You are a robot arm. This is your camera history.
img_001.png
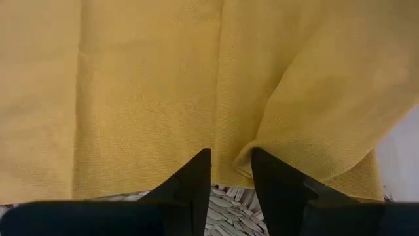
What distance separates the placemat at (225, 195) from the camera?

I'd estimate 0.132 m.

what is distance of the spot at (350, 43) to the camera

Depth: 0.126 m.

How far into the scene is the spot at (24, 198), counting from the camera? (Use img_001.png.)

Close to 0.148 m.

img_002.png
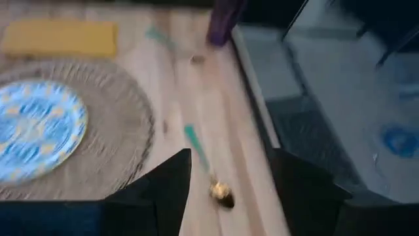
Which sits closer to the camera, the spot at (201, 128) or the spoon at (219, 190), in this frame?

It's the spoon at (219, 190).

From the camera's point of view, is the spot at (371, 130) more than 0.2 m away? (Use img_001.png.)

No

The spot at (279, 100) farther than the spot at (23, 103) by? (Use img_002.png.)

Roughly 0.385 m.

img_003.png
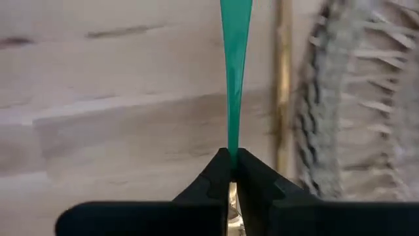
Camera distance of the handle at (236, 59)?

Somewhere near 0.100 m.

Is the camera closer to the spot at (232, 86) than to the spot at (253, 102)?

Yes

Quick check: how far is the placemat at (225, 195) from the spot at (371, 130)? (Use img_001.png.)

It's about 0.092 m.

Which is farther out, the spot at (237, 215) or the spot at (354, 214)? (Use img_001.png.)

The spot at (237, 215).

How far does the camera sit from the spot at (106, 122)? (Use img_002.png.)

The spot at (106, 122) sits about 0.452 m away.

